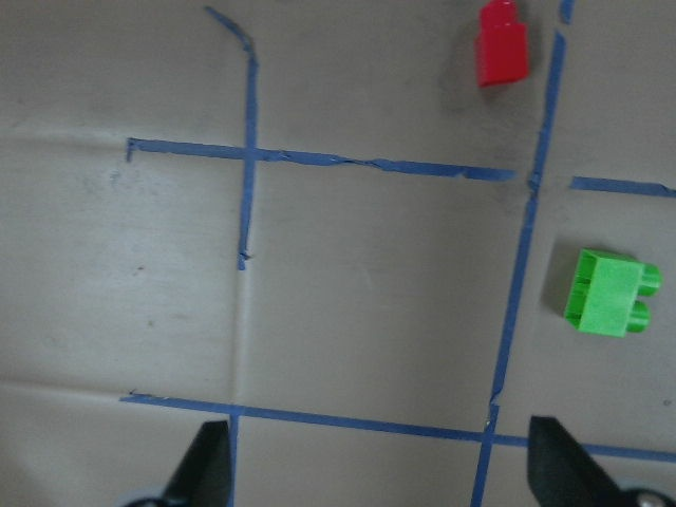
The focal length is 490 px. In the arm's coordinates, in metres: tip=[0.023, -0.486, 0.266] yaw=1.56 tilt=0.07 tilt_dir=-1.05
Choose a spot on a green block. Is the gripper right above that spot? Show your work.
Green block: pixel (602, 306)
Spot straight below the gripper: (373, 273)
Error right in the image ≈ 0.181 m
Error up in the image ≈ -0.024 m
Image right, in the arm's axes = (cos(yaw), sin(yaw)) = (cos(1.56), sin(1.56)) = (0.011, 1.000)
Image up, in the arm's axes = (-sin(yaw), cos(yaw)) = (-1.000, 0.011)
Move = error right * image right + error up * image up = 0.181 * (0.011, 1.000) + (-0.024) * (-1.000, 0.011) = (0.026, 0.181) m
Goal = tip + move = (0.023, -0.486) + (0.026, 0.181) = (0.049, -0.305) m
Distance to move = sqrt(0.026^2 + 0.181^2) = 0.183 m
Lined up (within 0.02 m)? 0.183 >= 0.02, so no
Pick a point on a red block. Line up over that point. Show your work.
Red block: pixel (501, 44)
Spot straight below the gripper: (373, 273)
Error right in the image ≈ 0.094 m
Error up in the image ≈ 0.175 m
Image right, in the arm's axes = (cos(yaw), sin(yaw)) = (cos(1.56), sin(1.56)) = (0.011, 1.000)
Image up, in the arm's axes = (-sin(yaw), cos(yaw)) = (-1.000, 0.011)
Move = error right * image right + error up * image up = 0.094 * (0.011, 1.000) + 0.175 * (-1.000, 0.011) = (-0.174, 0.096) m
Goal = tip + move = (0.023, -0.486) + (-0.174, 0.096) = (-0.151, -0.390) m
Distance to move = sqrt((-0.174)^2 + 0.096^2) = 0.199 m
Already lined up (within 0.02 m)? 0.199 >= 0.02, so no
